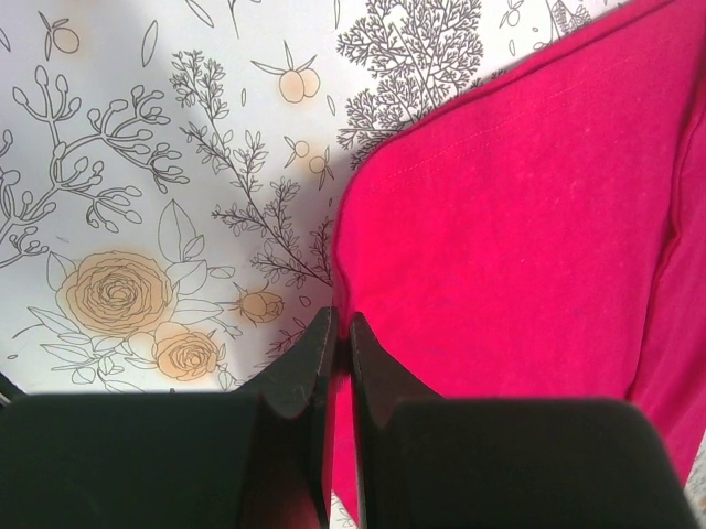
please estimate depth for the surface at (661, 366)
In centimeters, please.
31.6 cm from the camera.
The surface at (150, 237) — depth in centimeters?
16.2 cm.
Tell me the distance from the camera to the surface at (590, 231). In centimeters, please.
I'd estimate 23.5 cm.
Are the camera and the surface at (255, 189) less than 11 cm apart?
No
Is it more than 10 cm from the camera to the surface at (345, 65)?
Yes
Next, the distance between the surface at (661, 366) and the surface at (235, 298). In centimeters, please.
Best guess: 31.6 cm.
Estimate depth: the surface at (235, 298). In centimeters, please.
It's about 18.6 cm away.
